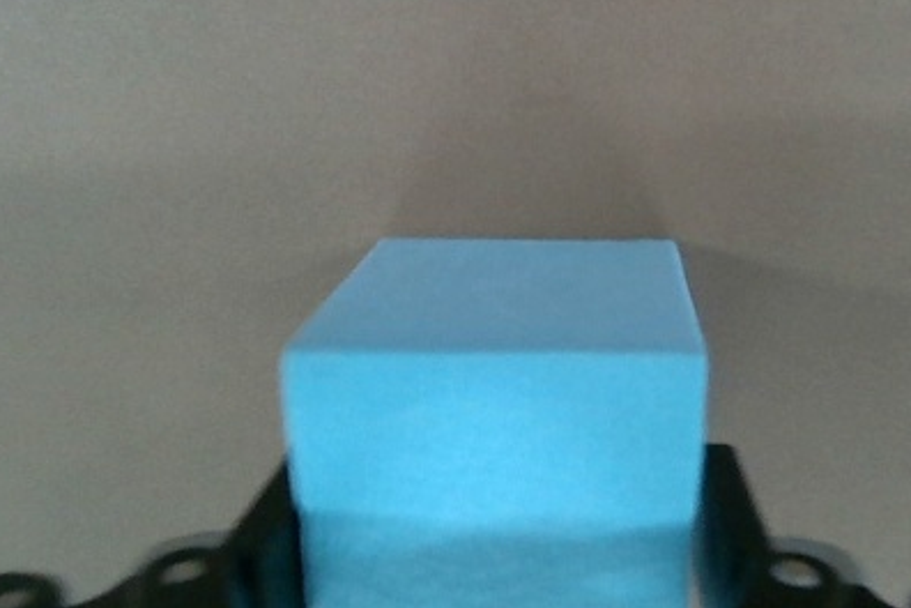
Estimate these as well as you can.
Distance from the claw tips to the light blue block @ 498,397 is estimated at 6cm.
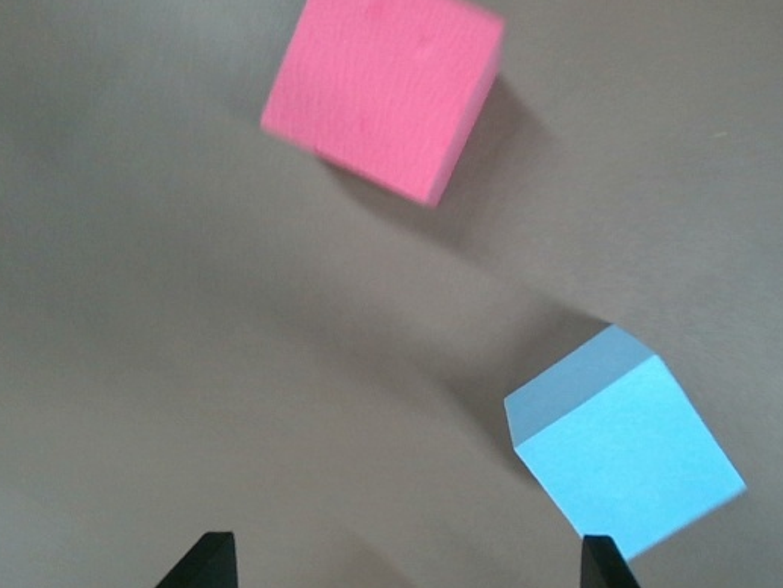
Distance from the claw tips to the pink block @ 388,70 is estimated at 15cm.
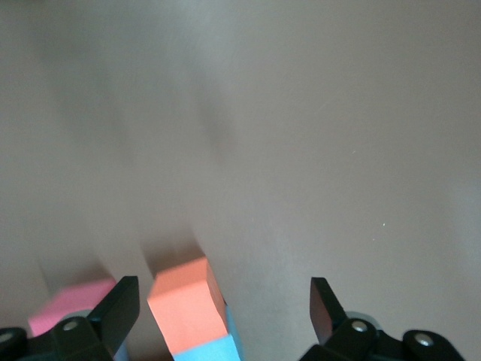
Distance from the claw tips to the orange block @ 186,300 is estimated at 12cm.
